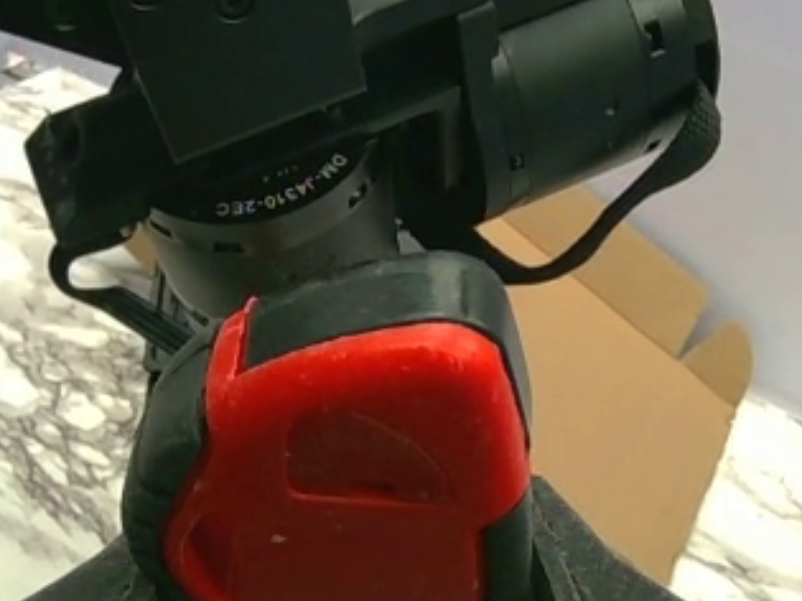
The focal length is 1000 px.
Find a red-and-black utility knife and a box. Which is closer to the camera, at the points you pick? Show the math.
Red-and-black utility knife: at (332, 487), depth: about 8.8 cm
Box: at (637, 393), depth: about 71.2 cm
Comparison: 8.8 < 71.2
Closer: red-and-black utility knife
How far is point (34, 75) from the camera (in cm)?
89.1
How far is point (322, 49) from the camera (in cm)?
16.3
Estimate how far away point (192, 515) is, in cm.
9.0
